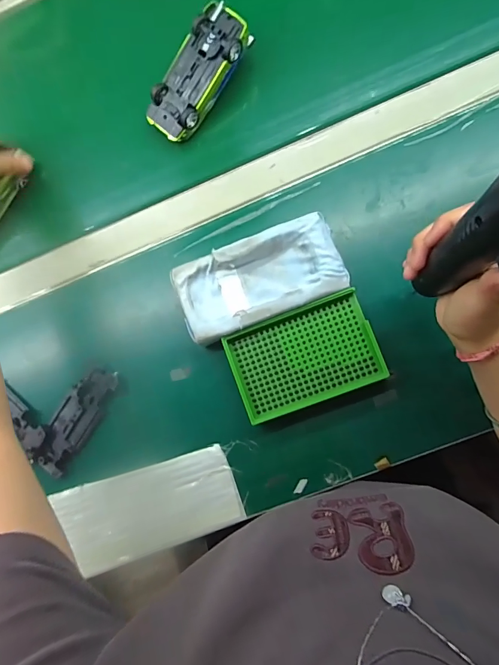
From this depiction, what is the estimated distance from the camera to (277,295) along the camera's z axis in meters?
0.38

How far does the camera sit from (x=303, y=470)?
38.0cm

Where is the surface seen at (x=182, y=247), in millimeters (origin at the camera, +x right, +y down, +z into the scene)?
(-73, -92, 417)

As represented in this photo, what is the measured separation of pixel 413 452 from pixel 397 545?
0.429ft

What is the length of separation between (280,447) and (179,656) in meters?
0.21

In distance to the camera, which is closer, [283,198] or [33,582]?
[33,582]

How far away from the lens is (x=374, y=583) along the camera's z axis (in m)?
0.24

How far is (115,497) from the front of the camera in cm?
40.2

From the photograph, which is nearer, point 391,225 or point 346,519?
point 346,519

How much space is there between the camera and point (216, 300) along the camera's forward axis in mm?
382

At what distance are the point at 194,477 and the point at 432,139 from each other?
0.42m

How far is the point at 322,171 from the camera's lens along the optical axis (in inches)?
15.88

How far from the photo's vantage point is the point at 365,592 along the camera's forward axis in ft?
0.77

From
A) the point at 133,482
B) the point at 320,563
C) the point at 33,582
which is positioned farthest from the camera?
the point at 133,482

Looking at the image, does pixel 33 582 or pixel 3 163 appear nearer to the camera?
pixel 33 582

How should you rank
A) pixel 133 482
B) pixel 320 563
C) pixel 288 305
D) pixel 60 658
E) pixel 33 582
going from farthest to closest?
pixel 133 482, pixel 288 305, pixel 320 563, pixel 33 582, pixel 60 658

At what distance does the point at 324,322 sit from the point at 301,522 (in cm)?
18.3

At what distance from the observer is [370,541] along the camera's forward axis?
0.26m

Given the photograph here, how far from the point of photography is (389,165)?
39.5 cm

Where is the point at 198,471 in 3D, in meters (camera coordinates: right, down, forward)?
(-0.052, 0.141, 0.390)

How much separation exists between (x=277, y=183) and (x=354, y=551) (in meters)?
0.34

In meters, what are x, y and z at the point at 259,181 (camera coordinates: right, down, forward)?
(0.010, -0.161, 0.408)

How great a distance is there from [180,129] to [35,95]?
0.949 feet
